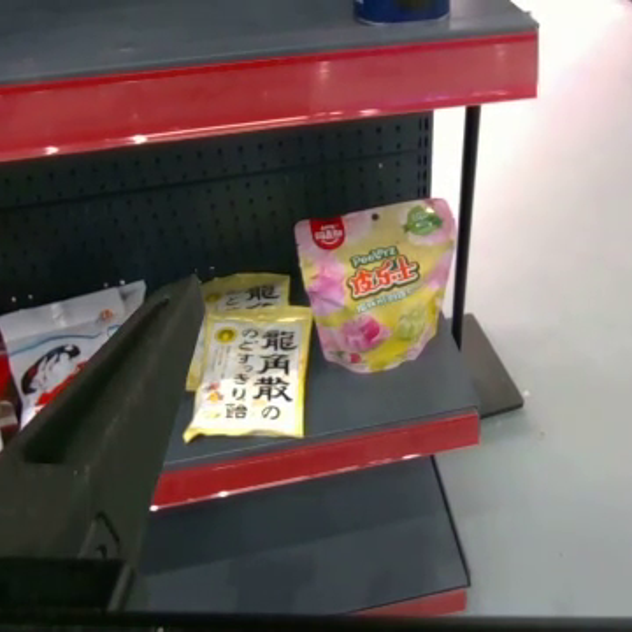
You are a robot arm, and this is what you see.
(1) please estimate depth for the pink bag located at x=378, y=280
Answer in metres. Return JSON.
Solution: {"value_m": 0.631}
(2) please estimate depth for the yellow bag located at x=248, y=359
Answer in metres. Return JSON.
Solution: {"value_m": 0.693}
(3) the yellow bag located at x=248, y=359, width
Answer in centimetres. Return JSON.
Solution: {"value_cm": 11.7}
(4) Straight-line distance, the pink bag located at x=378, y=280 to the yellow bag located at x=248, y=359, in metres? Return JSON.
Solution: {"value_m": 0.190}
